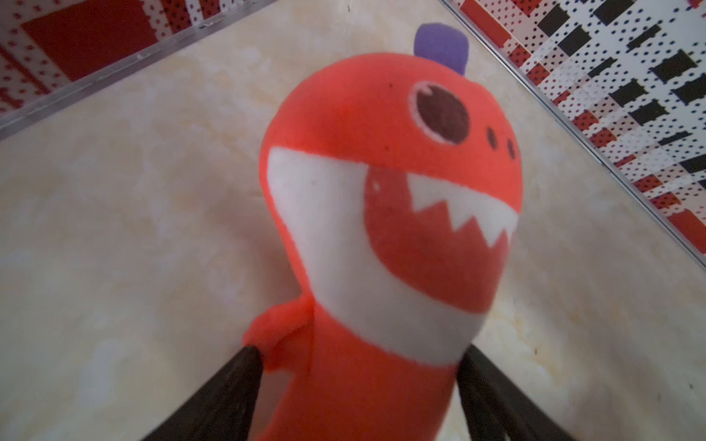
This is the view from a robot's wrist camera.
Prompt: Distance, please: fingertips to the red plush dinosaur at (382, 190). Reply in plain English.
Response: About 6.3 centimetres straight-line.

